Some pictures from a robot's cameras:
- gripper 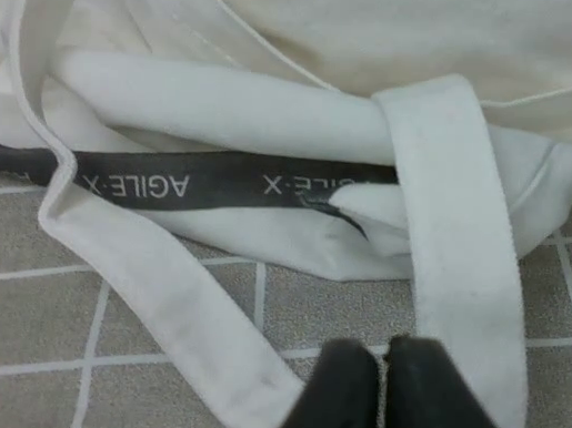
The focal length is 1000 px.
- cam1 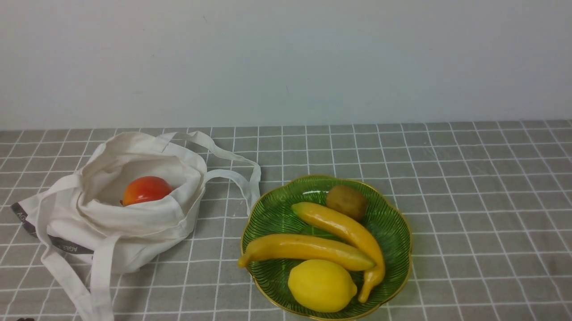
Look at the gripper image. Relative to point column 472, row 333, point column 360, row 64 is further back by 6.6 centimeters.
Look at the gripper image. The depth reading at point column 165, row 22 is 31.8 centimeters.
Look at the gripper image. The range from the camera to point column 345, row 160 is 27.7 centimeters.
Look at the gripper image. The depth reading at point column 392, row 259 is 29.4 centimeters.
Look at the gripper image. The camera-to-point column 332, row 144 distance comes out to 27.3 centimeters.
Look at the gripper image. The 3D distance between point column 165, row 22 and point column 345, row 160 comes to 8.2 centimeters.
